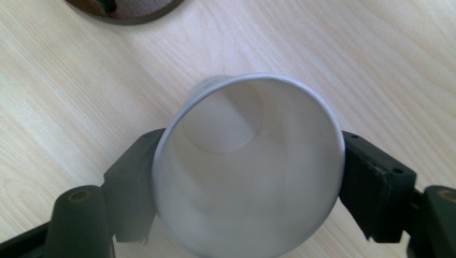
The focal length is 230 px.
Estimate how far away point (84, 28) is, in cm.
15.8
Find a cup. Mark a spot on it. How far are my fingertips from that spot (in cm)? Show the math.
Where the fingertips would meet: at (245, 142), depth ≈ 11.2 cm
Cup: at (247, 168), depth ≈ 13.8 cm
Ahead = object depth − fingertip depth = 13.8 − 11.2 = 2.6 cm
Right of the fingertips ≈ 0.3 cm
Down from the fingertips ≈ 1.7 cm
Distance = √(ahead² + right² + down²) = √(2.6² + 0.3² + 1.7²) = 3.1 cm
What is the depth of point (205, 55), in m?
0.162
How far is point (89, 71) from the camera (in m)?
0.161
